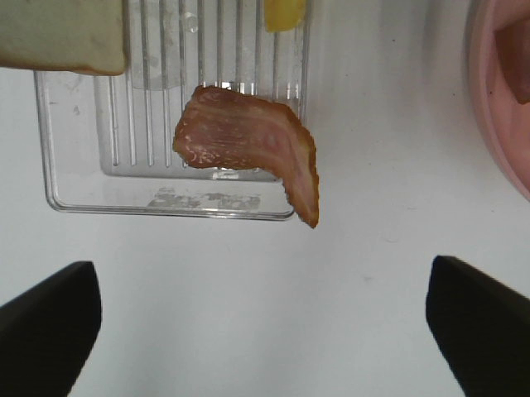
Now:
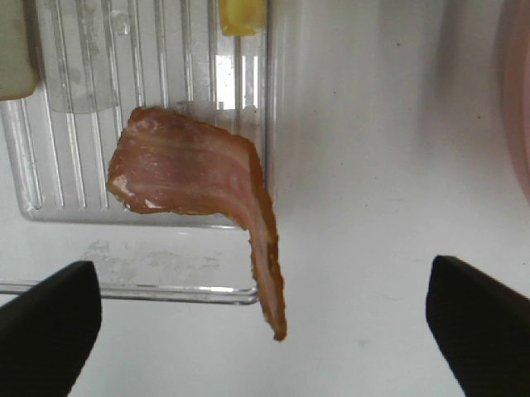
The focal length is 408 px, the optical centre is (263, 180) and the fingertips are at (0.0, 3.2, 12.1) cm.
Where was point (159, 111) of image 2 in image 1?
[216, 88]
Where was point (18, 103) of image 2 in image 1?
[109, 81]
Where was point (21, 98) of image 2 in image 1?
[116, 75]
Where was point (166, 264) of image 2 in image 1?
[220, 199]
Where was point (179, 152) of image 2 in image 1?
[229, 119]
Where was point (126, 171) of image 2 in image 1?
[188, 134]
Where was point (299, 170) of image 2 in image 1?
[319, 135]
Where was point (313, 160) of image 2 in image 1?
[330, 127]
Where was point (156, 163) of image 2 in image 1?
[211, 128]
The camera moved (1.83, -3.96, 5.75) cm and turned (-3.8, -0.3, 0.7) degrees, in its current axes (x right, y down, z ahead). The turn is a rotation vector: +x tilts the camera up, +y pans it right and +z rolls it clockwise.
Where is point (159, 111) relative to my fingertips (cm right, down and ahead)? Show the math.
Same point in image 1: (216, 88)
Lens distortion: small
Without the rotation = (216, 88) rotated by (3.8, 0.3, -0.7) degrees = (216, 60)
Disparity in x = 216 - 159 = 57 px
Pixels from centre = 216 - 263 = -47 px
Depth = (focal length * move right - pixels from centre * move ahead) / disparity = (408 * 1.83 - (-47) * 5.75) / 57 = (746.64 - (-270.25)) / 57 = 1016.89 / 57 = 17.8 cm
Right of the camera = (x - centre x) * depth / focal length = (159 - 263) * 17.8 / 408 = -4.5 cm
Down from the camera = (y - centre y) * depth / focal length = (111 - 180) * 17.8 / 408 = -3.0 cm
Offset = (right, down, depth) - fingertips = (-4.5, -3.0, 17.8) - (0.0, 3.2, 12.1) = (-4.5, -6.2, 5.7) cm
If I closed now, would that point be between the fingertips? no
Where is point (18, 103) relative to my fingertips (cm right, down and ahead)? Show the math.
Same point in image 1: (109, 81)
Lens distortion: small
Without the rotation = (109, 81) rotated by (3.8, 0.3, -0.7) degrees = (107, 54)
Disparity in x = 107 - 18 = 89 px
Pixels from centre = 107 - 263 = -156 px
Depth = (focal length * move right - pixels from centre * move ahead) / disparity = (408 * 1.83 - (-156) * 5.75) / 89 = (746.64 - (-897)) / 89 = 1643.64 / 89 = 18.5 cm
Right of the camera: about -11.0 cm
Down from the camera: about -3.4 cm
Offset = (right, down, depth) - fingertips = (-11.0, -3.4, 18.5) - (0.0, 3.2, 12.1) = (-11.0, -6.6, 6.4) cm
If I closed now, would that point be between the fingertips? no
